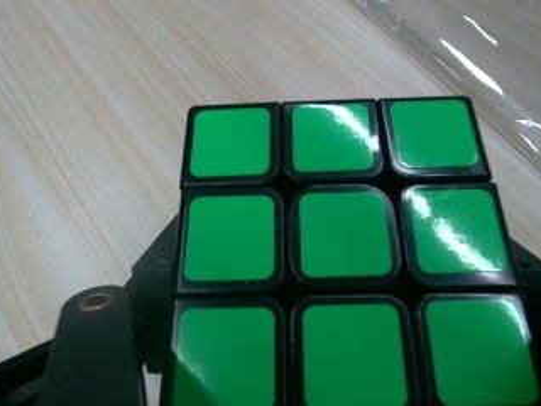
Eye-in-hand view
| est. distance the surface at x=278, y=367 to the surface at x=85, y=170 | 11 cm |
| distance between the surface at x=376, y=266 and the surface at x=178, y=327 | 3 cm |
| the surface at x=415, y=235 depth (from camera) | 6 cm |
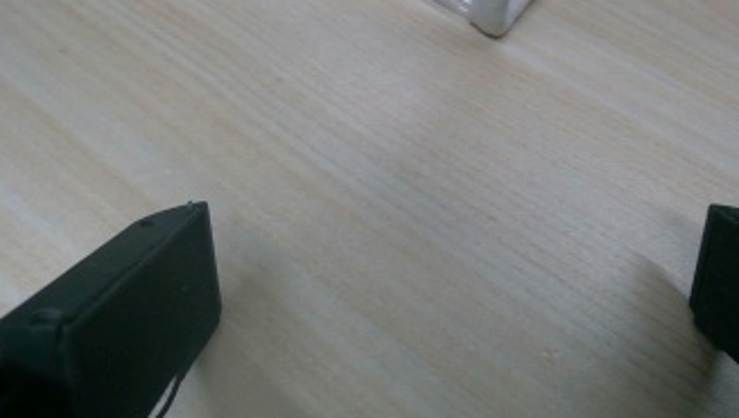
| est. distance the surface at x=374, y=25 to the surface at x=507, y=125 | 5 cm |
| distance between the surface at x=148, y=188 and the surface at x=604, y=100 | 11 cm |
| the surface at x=507, y=125 depth (from camera) | 11 cm |
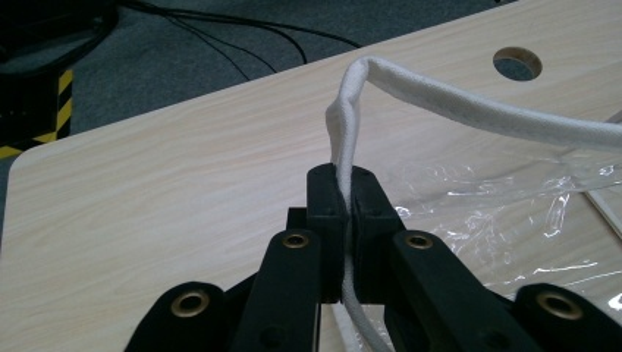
| est. distance the surface at x=156, y=112 to the surface at x=189, y=245 | 16 cm |
| distance between the surface at x=512, y=277 and the surface at x=396, y=56 | 26 cm |
| the surface at x=189, y=245 depth (from camera) | 28 cm |
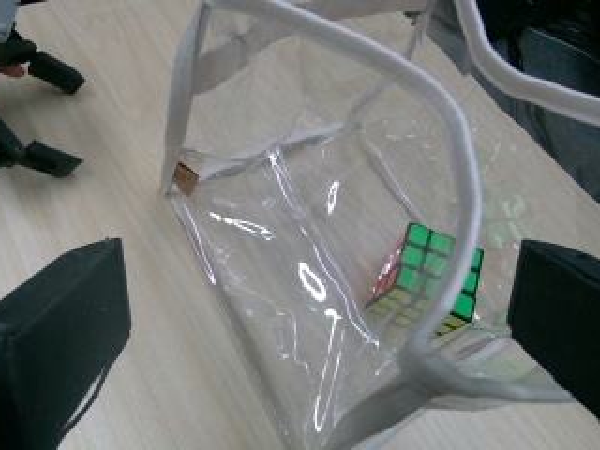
| est. distance the surface at x=89, y=169 to the surface at x=497, y=109 | 44 cm |
| distance between the surface at x=201, y=317 and the surface at x=484, y=134 | 35 cm |
| the surface at x=89, y=169 depth (from camera) | 34 cm |
